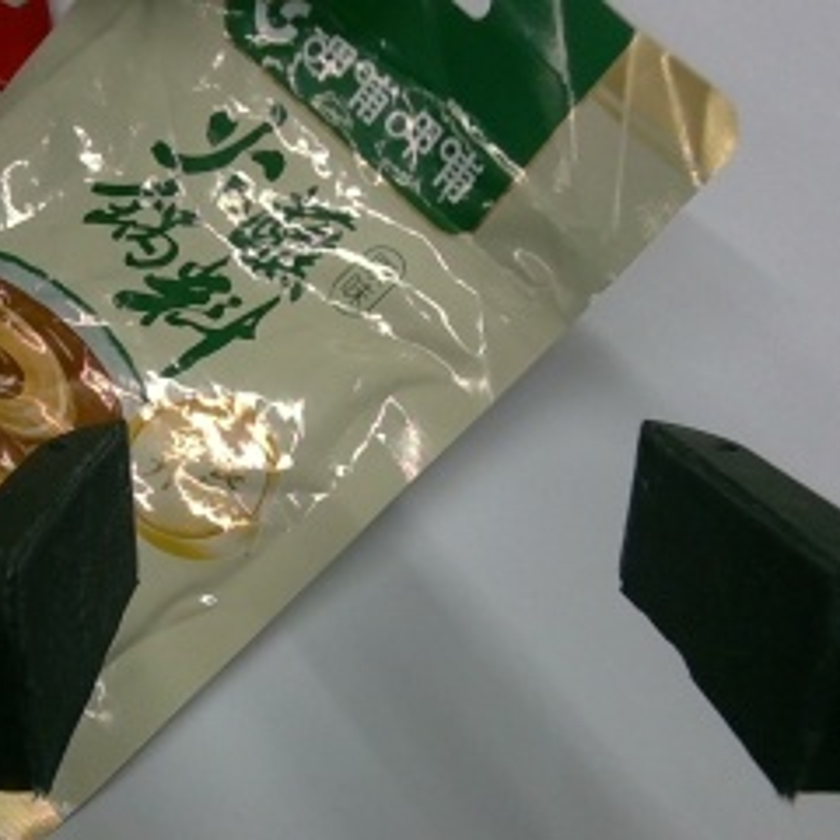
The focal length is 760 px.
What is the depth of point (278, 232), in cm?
16.4
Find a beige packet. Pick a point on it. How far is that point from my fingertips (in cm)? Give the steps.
Where the fingertips would meet: at (377, 463), depth ~ 11.2 cm
Beige packet: at (250, 253), depth ~ 16.2 cm
Ahead = object depth - fingertip depth = 16.2 - 11.2 = 5.0 cm
Right of the fingertips ~ -2.3 cm
Down from the fingertips ~ -4.2 cm
Straight-line distance = sqrt(ahead**2 + right**2 + down**2) = sqrt(5.0**2 + (-2.3)**2 + (-4.2)**2) = 6.9 cm
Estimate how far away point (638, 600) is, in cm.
9.3
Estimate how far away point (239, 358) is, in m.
0.152
